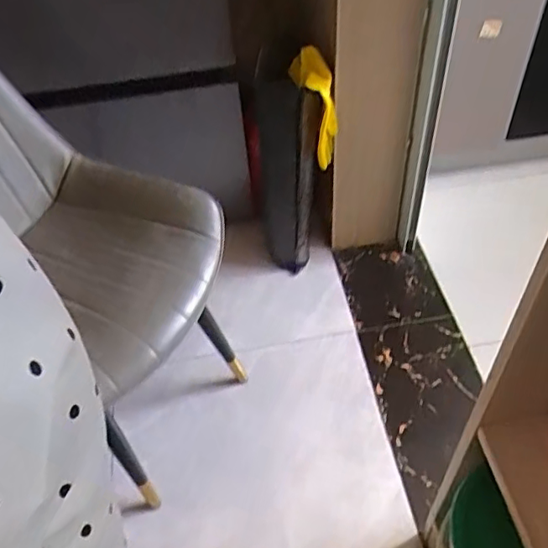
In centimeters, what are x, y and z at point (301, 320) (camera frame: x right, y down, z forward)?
(7.5, 12.8, 157.6)

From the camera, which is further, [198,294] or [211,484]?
[211,484]

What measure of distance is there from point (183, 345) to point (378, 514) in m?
0.608

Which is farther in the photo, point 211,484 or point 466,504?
point 211,484

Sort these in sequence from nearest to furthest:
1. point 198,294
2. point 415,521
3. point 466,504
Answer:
point 466,504 → point 198,294 → point 415,521

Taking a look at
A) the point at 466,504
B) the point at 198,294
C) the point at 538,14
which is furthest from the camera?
the point at 538,14

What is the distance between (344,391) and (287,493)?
27.1cm

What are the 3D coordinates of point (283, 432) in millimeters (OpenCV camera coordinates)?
(21, 364, 1320)

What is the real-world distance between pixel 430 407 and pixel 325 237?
0.612 meters

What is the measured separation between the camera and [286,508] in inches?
47.92

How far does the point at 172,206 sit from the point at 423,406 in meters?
0.797

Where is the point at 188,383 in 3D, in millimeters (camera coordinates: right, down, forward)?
(-216, 278, 1467)

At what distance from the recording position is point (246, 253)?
1844 millimetres

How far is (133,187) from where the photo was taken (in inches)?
45.85

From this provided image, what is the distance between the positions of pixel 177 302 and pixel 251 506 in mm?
493

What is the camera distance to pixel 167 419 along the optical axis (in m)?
1.412

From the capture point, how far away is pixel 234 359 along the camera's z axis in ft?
4.593

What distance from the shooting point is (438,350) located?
1.505 metres

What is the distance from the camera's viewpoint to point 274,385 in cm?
141.7

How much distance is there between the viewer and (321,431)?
4.285 feet

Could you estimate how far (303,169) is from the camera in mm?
1439

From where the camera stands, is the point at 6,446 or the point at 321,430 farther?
the point at 321,430

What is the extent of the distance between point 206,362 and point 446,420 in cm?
61.3
